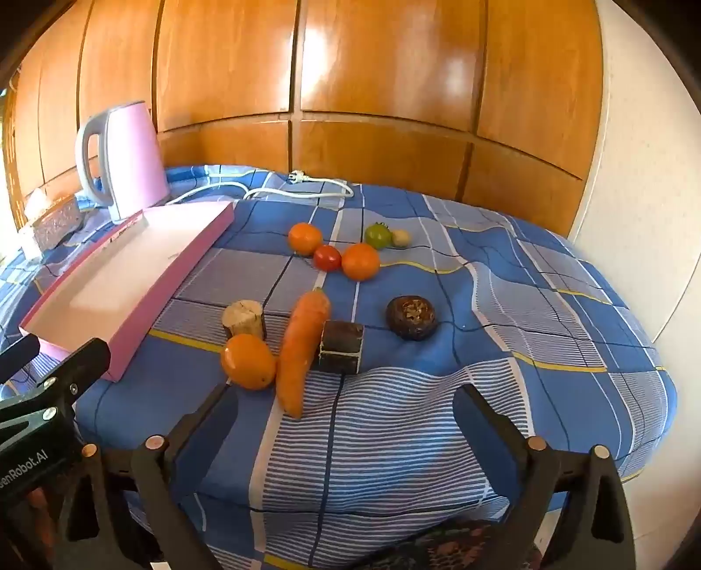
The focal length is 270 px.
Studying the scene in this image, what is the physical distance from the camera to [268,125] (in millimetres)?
476

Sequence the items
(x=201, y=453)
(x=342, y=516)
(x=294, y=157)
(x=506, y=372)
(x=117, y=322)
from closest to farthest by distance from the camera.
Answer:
(x=201, y=453) → (x=342, y=516) → (x=506, y=372) → (x=117, y=322) → (x=294, y=157)

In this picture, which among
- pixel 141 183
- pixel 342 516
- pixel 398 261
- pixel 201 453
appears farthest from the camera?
pixel 141 183

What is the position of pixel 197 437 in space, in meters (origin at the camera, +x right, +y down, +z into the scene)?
(-0.048, 0.043, 0.071)

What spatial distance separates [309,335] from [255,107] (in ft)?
1.805

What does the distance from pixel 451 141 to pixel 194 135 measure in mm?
595

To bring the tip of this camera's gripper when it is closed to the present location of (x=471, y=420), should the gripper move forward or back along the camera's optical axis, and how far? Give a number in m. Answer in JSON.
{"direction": "back", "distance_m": 0.041}

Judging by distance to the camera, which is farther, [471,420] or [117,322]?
[117,322]

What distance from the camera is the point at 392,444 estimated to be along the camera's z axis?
0.449ft

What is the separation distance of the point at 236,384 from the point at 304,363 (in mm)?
50

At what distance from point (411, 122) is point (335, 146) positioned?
0.563ft

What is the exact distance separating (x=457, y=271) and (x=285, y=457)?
0.270 m

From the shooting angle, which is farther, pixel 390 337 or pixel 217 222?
pixel 217 222

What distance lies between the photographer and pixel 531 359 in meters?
0.193

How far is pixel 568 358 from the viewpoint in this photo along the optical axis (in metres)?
0.200

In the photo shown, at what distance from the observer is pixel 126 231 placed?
1.041 ft

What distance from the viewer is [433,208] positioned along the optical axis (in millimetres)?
474

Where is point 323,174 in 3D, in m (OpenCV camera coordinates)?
(-0.048, -0.293, 0.550)

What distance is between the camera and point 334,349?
0.546ft

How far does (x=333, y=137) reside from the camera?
494 mm

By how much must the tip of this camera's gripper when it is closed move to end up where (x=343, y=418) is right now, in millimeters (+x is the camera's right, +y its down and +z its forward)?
(-2, 30, 22)

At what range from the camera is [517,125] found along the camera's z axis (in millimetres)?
413

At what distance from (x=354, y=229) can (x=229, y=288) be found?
201 mm

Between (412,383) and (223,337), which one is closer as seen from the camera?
(412,383)

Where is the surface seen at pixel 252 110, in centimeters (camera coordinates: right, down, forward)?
(-20.3, -42.9, 45.0)

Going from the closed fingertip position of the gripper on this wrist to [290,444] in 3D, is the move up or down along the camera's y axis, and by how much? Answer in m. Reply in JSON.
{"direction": "down", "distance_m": 0.042}

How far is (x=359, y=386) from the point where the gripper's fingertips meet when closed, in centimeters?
4.4
